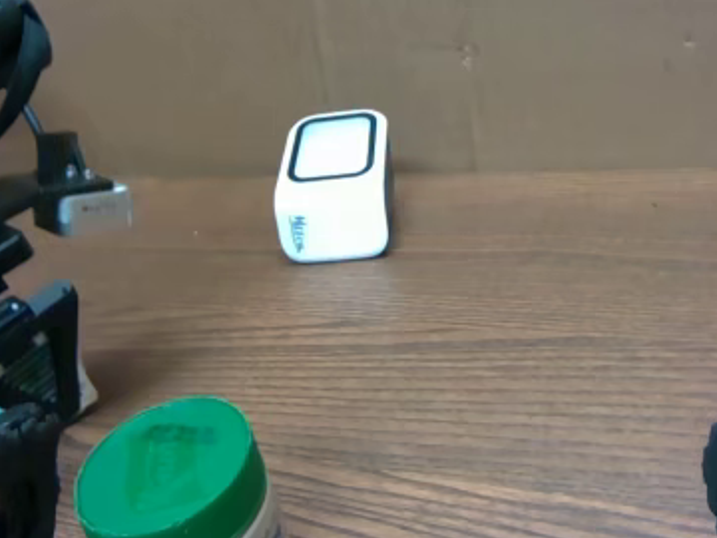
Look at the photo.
- tool-frame up/down offset to the bottle: Down 112 mm.
- the bottle forward distance from tips along the approach axis: 87 mm.
- lateral correction for the bottle: Left.
